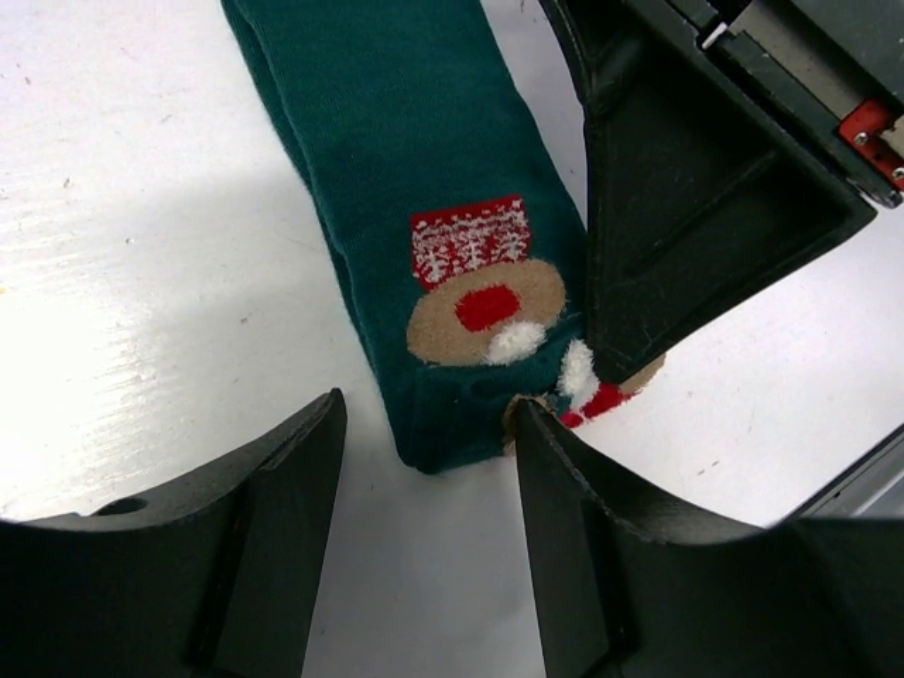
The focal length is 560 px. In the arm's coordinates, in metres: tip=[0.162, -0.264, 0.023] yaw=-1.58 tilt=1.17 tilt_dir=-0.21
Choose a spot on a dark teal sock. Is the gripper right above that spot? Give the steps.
Dark teal sock: pixel (406, 127)
Going straight down, the gripper lands at: (424, 409)
Error right in the image ≈ -0.009 m
Error up in the image ≈ 0.084 m
Image right, in the arm's axes = (cos(yaw), sin(yaw)) = (cos(-1.58), sin(-1.58)) = (-0.009, -1.000)
Image up, in the arm's axes = (-sin(yaw), cos(yaw)) = (1.000, -0.009)
Move = error right × image right + error up × image up = -0.009 × (-0.009, -1.000) + 0.084 × (1.000, -0.009) = (0.084, 0.008) m
Target = tip + move = (0.162, -0.264) + (0.084, 0.008) = (0.246, -0.256) m
Length of the move = √(0.084² + 0.008²) = 0.084 m
Lined up (within 0.02 m)? 0.084 ≥ 0.02, so no
